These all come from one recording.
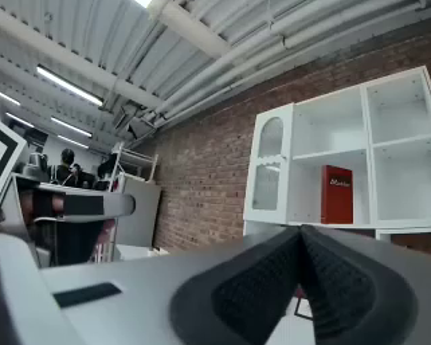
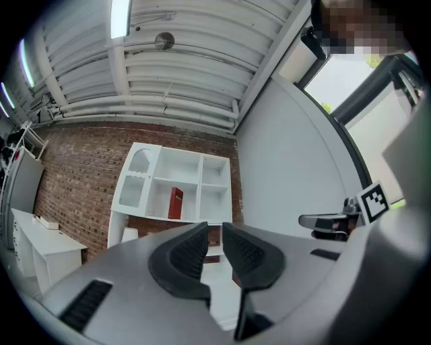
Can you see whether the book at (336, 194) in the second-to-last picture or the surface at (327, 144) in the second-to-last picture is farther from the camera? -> The surface at (327, 144) in the second-to-last picture, by depth.
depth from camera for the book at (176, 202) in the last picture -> Roughly 0.78 metres from the viewpoint.
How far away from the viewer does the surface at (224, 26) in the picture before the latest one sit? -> Roughly 1.73 metres from the viewpoint.
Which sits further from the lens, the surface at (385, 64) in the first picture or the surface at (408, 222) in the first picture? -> It's the surface at (385, 64) in the first picture.
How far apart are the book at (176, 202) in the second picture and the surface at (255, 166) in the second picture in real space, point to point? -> 0.93 metres or so.
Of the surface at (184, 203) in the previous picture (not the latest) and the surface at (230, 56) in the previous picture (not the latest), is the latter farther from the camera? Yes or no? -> No
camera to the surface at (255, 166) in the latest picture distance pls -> Close to 1.15 metres.
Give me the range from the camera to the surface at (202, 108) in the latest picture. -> 1.16 metres.
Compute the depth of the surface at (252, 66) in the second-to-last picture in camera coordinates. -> 1.65 metres, roughly.
